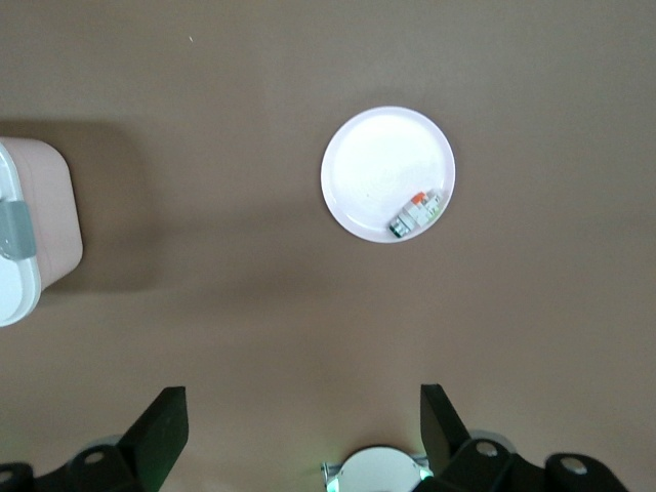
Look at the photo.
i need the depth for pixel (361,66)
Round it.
About 53 cm
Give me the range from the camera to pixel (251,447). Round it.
About 70 cm
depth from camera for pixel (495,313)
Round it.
About 62 cm
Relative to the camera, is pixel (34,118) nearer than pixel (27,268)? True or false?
False
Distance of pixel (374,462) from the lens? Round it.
About 66 cm
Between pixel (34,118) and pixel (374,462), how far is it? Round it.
About 74 cm
